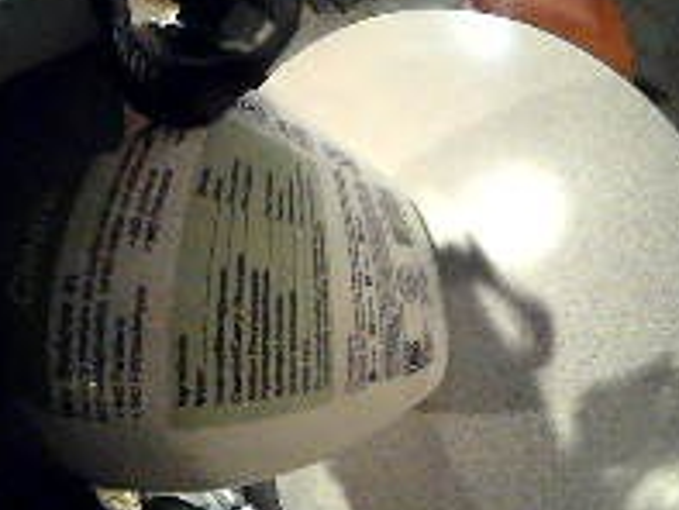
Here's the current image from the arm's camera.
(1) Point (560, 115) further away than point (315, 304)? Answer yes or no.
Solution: Yes
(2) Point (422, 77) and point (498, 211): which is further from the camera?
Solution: Point (422, 77)
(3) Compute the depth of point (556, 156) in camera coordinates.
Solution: 7.0 centimetres
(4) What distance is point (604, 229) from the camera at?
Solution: 5.6 centimetres
